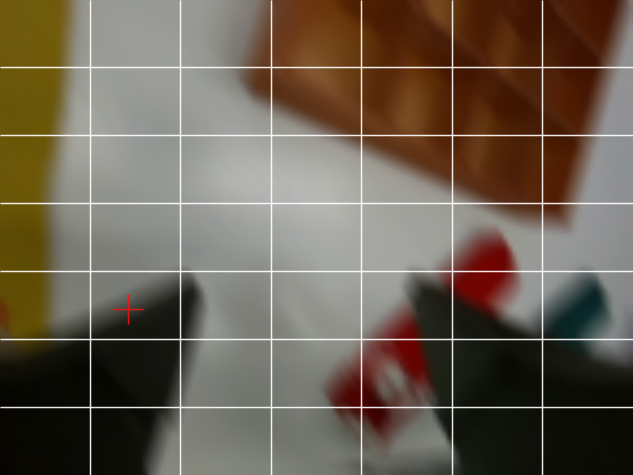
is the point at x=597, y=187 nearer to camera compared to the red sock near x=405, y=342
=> No.
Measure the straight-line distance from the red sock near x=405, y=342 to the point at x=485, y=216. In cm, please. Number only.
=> 16.3
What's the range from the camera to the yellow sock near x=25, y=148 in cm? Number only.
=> 20.4
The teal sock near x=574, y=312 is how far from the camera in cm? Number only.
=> 51.6
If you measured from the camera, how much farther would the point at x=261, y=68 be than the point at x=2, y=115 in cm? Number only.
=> 4.5
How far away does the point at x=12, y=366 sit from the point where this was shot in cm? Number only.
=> 6.8
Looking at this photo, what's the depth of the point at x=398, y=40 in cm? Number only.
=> 28.4
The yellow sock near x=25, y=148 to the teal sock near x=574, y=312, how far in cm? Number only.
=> 60.6
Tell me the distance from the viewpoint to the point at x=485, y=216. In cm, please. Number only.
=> 41.1
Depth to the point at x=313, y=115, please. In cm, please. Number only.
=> 27.8
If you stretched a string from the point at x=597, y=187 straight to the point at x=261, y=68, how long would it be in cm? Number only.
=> 50.5
